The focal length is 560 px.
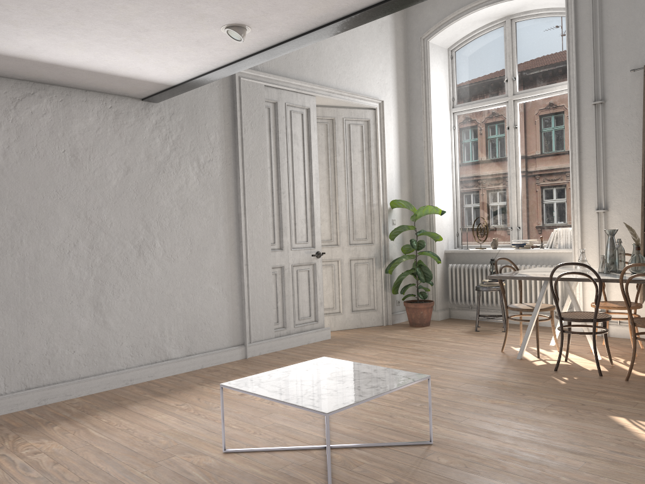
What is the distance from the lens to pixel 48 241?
4.32m

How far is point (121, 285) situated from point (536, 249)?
4751mm

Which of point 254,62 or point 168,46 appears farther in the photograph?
point 254,62

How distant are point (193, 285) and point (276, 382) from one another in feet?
7.63

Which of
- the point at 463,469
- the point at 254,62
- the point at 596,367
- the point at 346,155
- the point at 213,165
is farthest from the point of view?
the point at 346,155

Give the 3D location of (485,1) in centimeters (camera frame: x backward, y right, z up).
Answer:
(-685, 200, 300)

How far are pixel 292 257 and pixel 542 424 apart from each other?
3351 mm

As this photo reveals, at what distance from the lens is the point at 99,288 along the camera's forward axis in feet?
15.1

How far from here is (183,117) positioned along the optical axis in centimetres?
519

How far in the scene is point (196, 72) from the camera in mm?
4171

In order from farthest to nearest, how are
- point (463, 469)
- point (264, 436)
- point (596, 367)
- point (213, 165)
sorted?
point (213, 165), point (596, 367), point (264, 436), point (463, 469)

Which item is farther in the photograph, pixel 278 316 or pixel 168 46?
pixel 278 316

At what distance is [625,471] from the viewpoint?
274 cm

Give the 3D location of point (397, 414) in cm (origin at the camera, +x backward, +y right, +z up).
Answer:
(-372, 50, -112)

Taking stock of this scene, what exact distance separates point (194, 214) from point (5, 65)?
1.96 m

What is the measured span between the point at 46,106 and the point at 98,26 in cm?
142

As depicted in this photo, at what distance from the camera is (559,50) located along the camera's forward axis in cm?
676

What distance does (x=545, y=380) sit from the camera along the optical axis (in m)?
4.41

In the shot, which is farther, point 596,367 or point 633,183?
point 633,183

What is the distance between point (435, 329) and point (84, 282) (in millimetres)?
4136

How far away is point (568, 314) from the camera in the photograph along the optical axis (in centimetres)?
483

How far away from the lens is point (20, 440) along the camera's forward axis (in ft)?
11.5

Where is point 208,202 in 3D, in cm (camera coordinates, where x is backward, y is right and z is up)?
(-537, -109, 43)
